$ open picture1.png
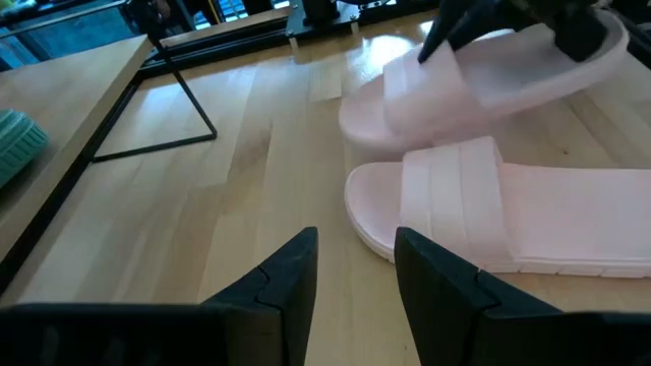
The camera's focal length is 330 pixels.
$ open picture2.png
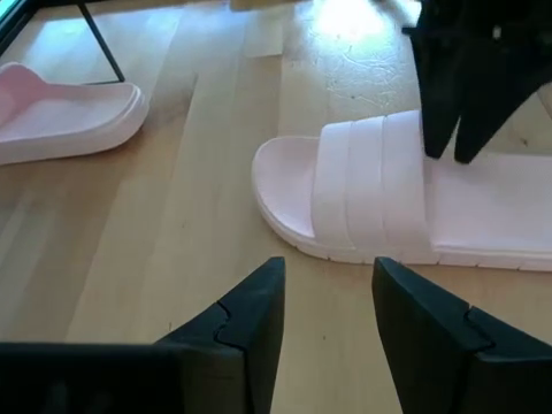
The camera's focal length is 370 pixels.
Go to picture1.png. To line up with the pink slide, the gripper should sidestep right.
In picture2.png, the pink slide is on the left.
